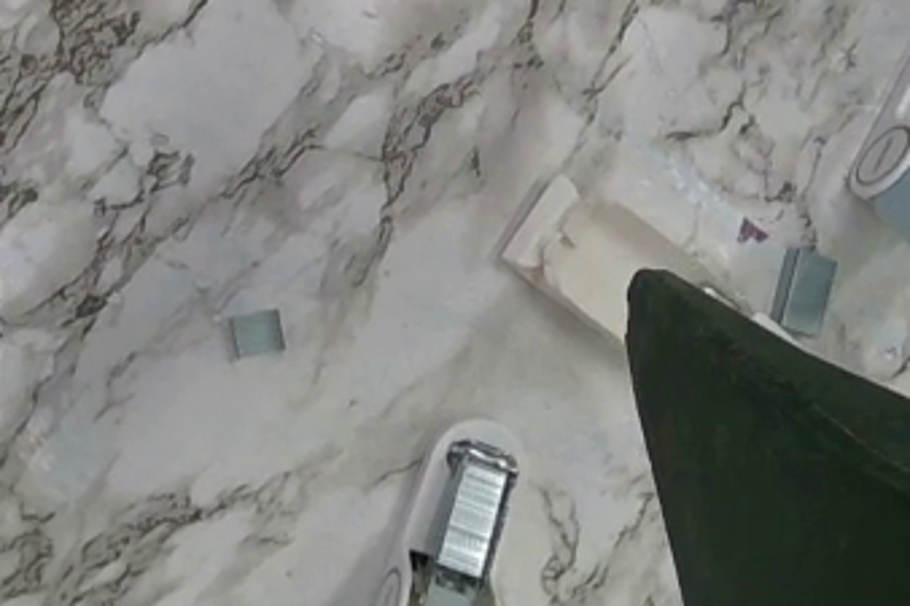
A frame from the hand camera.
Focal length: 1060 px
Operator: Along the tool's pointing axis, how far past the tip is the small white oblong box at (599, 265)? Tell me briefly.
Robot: 8.5 cm or so.
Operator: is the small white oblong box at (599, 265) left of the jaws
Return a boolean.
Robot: False
